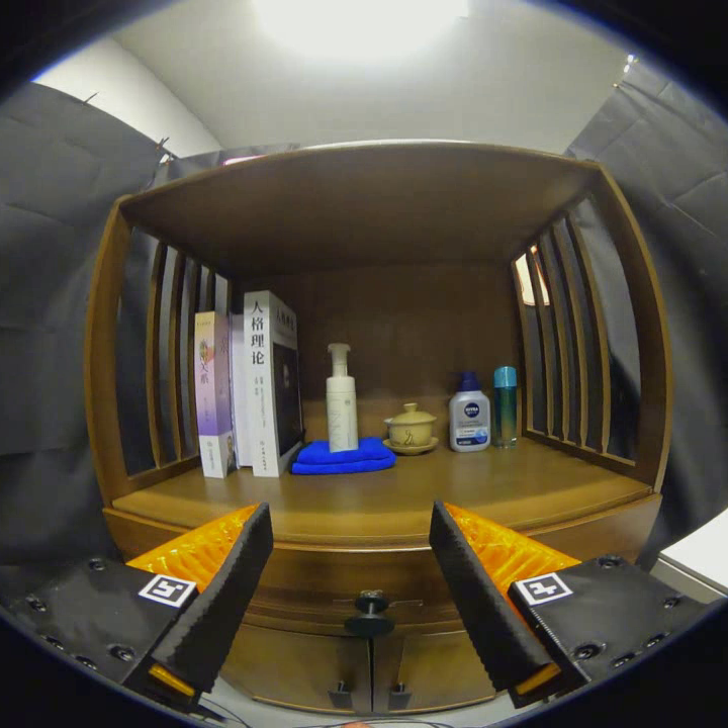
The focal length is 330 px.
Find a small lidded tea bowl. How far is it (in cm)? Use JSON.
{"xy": [411, 428], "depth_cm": 46.9}
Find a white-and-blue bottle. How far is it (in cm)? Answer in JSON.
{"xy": [469, 415], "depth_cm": 47.0}
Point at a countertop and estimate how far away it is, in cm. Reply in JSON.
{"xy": [410, 501], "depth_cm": 30.0}
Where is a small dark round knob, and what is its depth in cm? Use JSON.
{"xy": [369, 610], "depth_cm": 20.2}
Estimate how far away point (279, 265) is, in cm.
54.0
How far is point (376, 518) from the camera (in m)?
0.263
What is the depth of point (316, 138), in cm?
185.6
